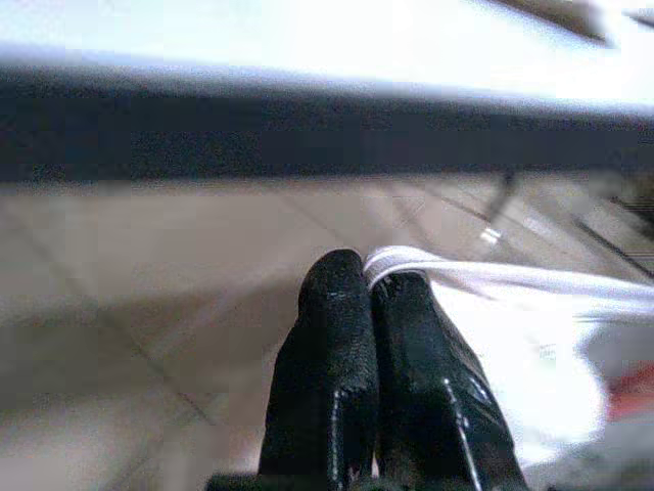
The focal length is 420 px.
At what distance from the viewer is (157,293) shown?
913mm

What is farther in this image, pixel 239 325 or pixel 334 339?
pixel 239 325

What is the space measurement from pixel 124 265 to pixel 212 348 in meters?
0.290

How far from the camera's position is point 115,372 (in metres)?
0.816

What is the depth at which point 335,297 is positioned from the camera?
0.239ft

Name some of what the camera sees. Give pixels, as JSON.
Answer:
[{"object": "white fabric hem", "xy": [480, 275]}]

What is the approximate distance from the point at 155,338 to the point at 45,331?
0.216m

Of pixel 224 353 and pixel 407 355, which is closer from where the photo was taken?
pixel 407 355

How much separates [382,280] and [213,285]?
36.24 inches

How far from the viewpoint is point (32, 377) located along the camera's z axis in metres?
0.802

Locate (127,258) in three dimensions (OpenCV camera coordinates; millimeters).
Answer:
(-469, 29, 953)

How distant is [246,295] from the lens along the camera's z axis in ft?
3.136

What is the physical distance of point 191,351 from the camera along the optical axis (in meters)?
0.851

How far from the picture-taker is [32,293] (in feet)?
2.821

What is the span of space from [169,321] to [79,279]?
0.722 feet

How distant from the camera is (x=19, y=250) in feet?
2.978

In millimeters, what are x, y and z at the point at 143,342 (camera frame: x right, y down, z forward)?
(-384, 198, 848)
